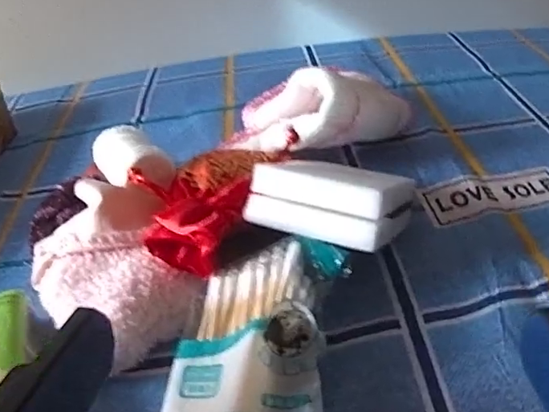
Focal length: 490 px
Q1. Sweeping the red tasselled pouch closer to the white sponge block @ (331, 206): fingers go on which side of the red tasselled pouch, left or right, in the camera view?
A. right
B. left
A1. B

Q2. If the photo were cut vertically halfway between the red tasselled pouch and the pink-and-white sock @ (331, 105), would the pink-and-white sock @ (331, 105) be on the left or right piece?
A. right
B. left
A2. A

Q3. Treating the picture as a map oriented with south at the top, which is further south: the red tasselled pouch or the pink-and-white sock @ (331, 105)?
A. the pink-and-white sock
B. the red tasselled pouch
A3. A

